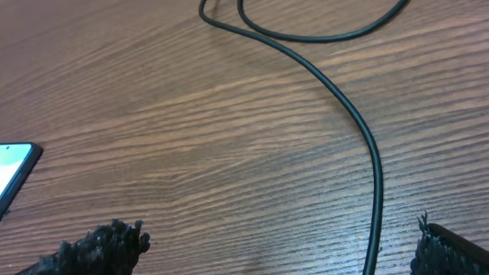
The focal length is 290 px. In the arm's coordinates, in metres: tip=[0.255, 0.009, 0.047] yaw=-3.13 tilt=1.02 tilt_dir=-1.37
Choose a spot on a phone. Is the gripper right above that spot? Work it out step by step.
Phone: pixel (17, 155)
Spot straight below the gripper: (315, 264)
Gap right in the picture ~ -0.264 m
Gap up in the picture ~ 0.096 m
Picture right, in the arm's axes = (cos(yaw), sin(yaw)) = (cos(-3.13), sin(-3.13)) = (-1.000, -0.012)
Picture up, in the arm's axes = (-sin(yaw), cos(yaw)) = (0.012, -1.000)
Move = gap right * picture right + gap up * picture up = -0.264 * (-1.000, -0.012) + 0.096 * (0.012, -1.000) = (0.265, -0.093) m
New position = tip + move = (0.255, 0.009) + (0.265, -0.093) = (0.520, -0.084) m
Length of the move = sqrt(0.265**2 + (-0.093)**2) = 0.281 m
Lined up (within 0.02 m)? 0.281 >= 0.02, so no
